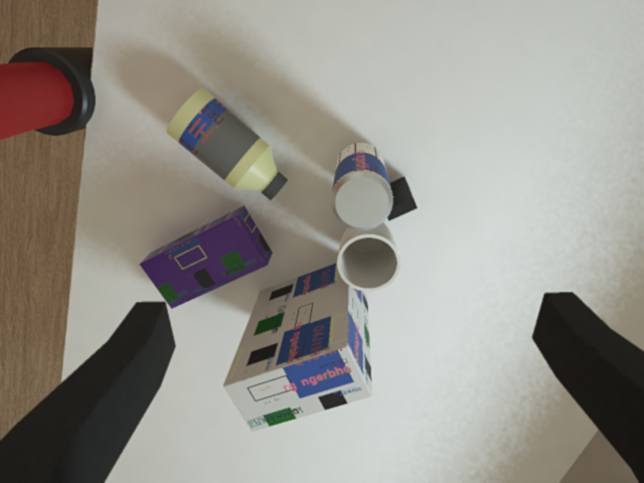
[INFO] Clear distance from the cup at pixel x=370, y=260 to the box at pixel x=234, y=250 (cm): 8.6 cm
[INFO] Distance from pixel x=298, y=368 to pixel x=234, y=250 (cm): 17.4 cm
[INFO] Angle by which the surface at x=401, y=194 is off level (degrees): 90°
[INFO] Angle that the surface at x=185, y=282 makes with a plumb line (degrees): 90°
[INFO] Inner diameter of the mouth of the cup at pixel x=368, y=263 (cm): 5.8 cm
